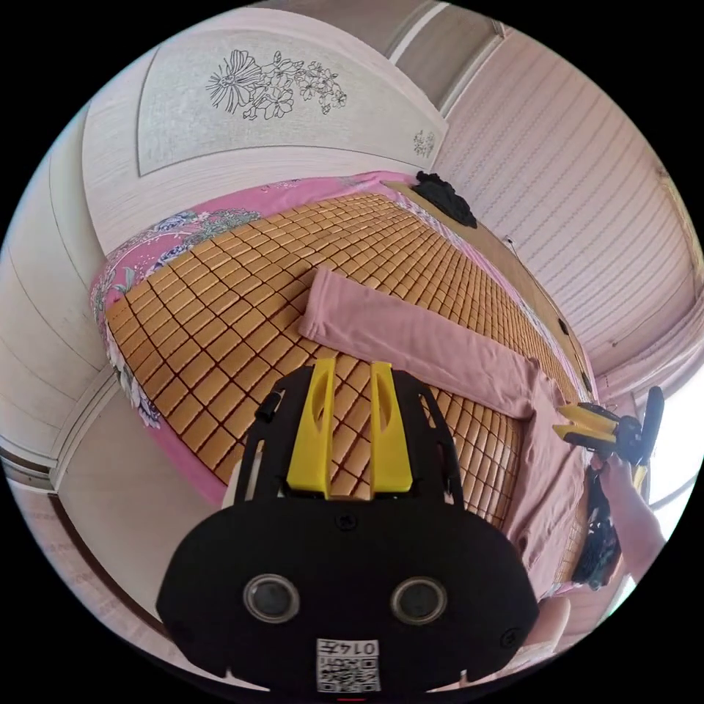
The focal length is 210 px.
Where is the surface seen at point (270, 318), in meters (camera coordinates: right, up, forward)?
(-0.116, 0.056, 0.271)

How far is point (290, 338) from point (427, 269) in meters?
0.419

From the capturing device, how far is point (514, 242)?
1292 millimetres

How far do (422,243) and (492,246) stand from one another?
2.894ft

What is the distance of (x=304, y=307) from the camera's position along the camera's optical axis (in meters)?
0.299

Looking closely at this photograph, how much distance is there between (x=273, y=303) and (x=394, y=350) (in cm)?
19.7

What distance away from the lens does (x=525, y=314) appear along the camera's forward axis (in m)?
0.726

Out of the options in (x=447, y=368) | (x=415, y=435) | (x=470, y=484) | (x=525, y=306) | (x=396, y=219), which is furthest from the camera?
(x=525, y=306)

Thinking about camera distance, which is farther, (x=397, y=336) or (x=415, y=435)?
(x=397, y=336)

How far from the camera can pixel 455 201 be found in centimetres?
101.1

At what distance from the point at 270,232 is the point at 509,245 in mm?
1961

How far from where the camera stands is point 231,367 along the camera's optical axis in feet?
0.728

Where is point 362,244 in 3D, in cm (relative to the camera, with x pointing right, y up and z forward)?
(2.0, 26.7, 43.8)

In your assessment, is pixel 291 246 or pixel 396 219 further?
pixel 396 219

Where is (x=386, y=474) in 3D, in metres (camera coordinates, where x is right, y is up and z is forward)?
(0.011, -0.039, 0.064)

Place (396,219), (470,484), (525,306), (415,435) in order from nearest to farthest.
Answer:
1. (415,435)
2. (470,484)
3. (396,219)
4. (525,306)

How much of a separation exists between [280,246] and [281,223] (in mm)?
95

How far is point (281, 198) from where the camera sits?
436 millimetres

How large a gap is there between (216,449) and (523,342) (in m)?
0.842

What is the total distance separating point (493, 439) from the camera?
31.5 centimetres

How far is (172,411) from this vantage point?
17.1 cm

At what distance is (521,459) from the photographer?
12.57 inches
